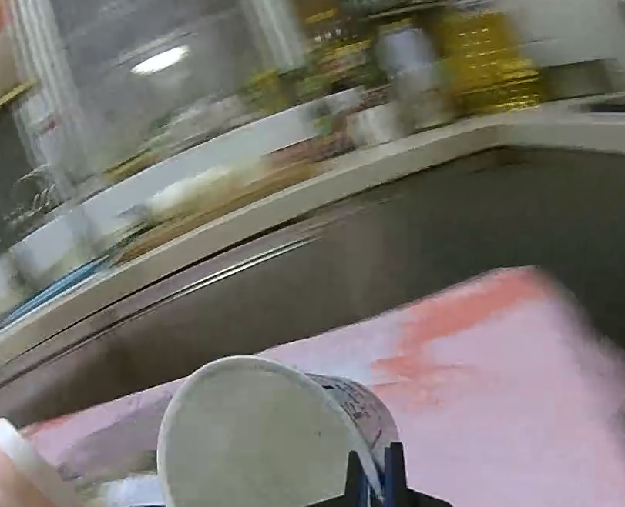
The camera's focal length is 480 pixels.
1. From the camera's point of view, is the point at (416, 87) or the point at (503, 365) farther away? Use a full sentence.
When the point at (503, 365) and the point at (416, 87) are compared by camera distance, the farther is the point at (416, 87).
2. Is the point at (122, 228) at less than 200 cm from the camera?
Yes
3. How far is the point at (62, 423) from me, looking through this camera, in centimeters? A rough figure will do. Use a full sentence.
The image puts the point at (62, 423) at a depth of 59 cm.
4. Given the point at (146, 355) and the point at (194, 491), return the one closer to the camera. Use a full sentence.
Looking at the point at (146, 355) and the point at (194, 491), what sits nearer the lens is the point at (194, 491).
